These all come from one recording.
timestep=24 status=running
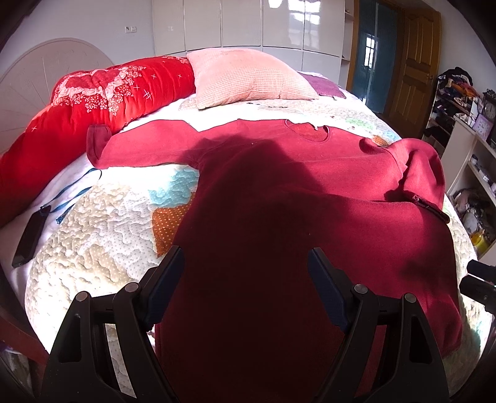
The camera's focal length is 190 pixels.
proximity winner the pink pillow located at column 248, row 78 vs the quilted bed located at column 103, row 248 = quilted bed
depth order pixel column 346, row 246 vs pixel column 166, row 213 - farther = pixel column 166, row 213
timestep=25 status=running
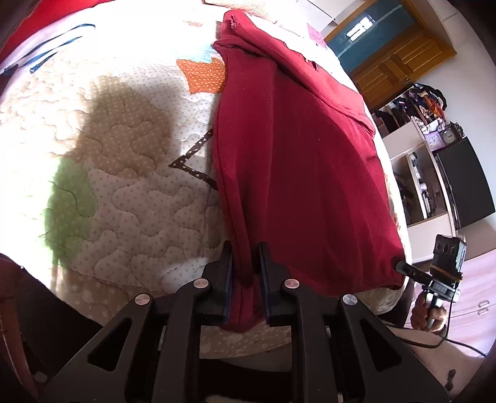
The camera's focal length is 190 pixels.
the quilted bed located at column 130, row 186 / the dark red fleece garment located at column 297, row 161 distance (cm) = 16
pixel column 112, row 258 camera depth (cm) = 10
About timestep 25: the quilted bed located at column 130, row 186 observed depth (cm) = 12
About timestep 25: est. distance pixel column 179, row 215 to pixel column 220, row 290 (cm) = 8
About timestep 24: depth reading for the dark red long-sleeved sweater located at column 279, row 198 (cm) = 22
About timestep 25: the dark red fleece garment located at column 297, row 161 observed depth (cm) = 19
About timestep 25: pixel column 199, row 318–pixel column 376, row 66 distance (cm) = 349
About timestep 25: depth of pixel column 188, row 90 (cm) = 17
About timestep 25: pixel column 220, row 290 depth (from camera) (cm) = 7
